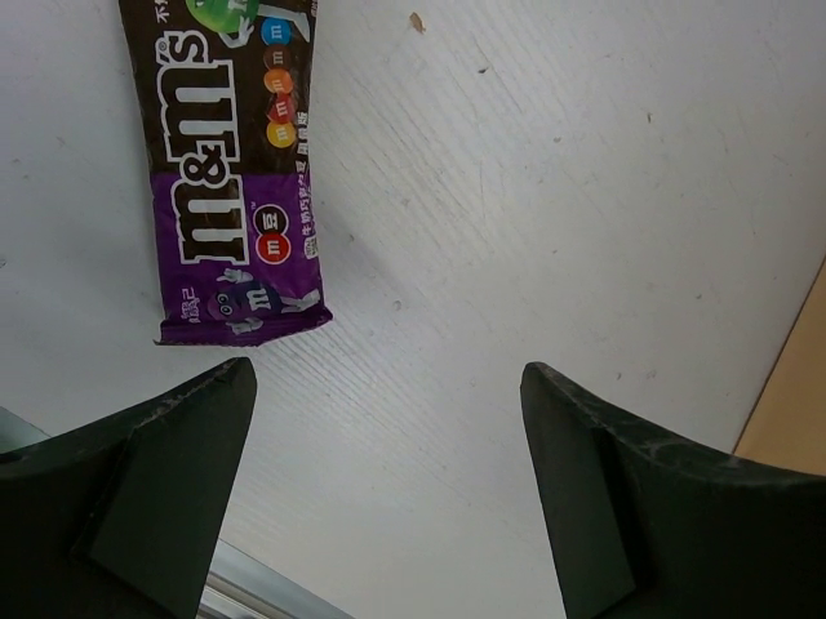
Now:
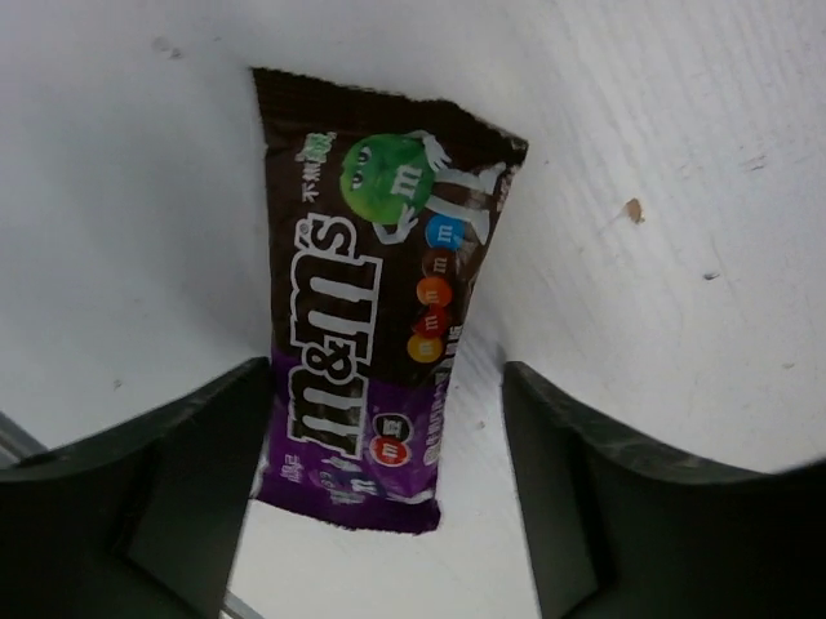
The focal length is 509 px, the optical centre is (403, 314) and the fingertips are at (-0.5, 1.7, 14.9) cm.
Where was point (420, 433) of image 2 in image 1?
[295, 222]
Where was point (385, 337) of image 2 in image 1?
[247, 129]
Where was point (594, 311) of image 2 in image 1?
[410, 112]
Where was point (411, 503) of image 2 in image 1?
[303, 308]
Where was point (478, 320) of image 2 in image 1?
[322, 132]
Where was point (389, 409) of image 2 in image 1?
[264, 201]
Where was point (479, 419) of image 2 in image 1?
[347, 232]
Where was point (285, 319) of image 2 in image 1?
[159, 138]
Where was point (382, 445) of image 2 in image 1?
[266, 243]
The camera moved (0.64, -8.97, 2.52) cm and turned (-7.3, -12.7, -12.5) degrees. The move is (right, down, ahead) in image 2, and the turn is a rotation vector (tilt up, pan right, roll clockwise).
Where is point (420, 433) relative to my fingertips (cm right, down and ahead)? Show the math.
In image 1: (295, 222)
Lens distortion: small
Corrected for the turn = (295, 222) rotated by (7.3, 12.7, 12.5) degrees = (437, 146)
Shift in y = 146 - 433 = -287 px
Pixels from centre = 146 - 314 = -168 px
Depth = (focal length · move down - pixels from centre · move ahead) / shift = (509 · (-8.97) - (-168) · 2.52) / (-287) = (-4565.73 - (-423.36)) / (-287) = -4142.37 / (-287) = 14.4 cm
Right of the camera = (x - centre x) · depth / focal length = (420 - 403) · 14.4 / 509 = 0.5 cm
Down from the camera = (y - centre y) · depth / focal length = (433 - 314) · 14.4 / 509 = 3.4 cm
From the fingertips = (right, down, depth) - fingertips = (0.5, 3.4, 14.4) - (-0.5, 1.7, 14.9) = (1.0, 1.7, -0.5) cm
If I closed now, would that point be between the fingertips? yes
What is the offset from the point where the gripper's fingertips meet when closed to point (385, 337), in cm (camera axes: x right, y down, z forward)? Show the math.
In image 1: (247, 129)
Lens distortion: small
Corrected for the turn = (247, 129) rotated by (7.3, 12.7, 12.5) degrees = (409, 41)
Shift in y = 41 - 337 = -296 px
Pixels from centre = 41 - 314 = -273 px
Depth = (focal length · move down - pixels from centre · move ahead) / shift = (509 · (-8.97) - (-273) · 2.52) / (-296) = (-4565.73 - (-687.96)) / (-296) = -3877.77 / (-296) = 13.1 cm
Right of the camera = (x - centre x) · depth / focal length = (385 - 403) · 13.1 / 509 = -0.5 cm
Down from the camera = (y - centre y) · depth / focal length = (337 - 314) · 13.1 / 509 = 0.6 cm
From the fingertips = (right, down, depth) - fingertips = (-0.5, 0.6, 13.1) - (-0.5, 1.7, 14.9) = (0.0, -1.1, -1.8) cm
If I closed now, would that point be between the fingertips? no
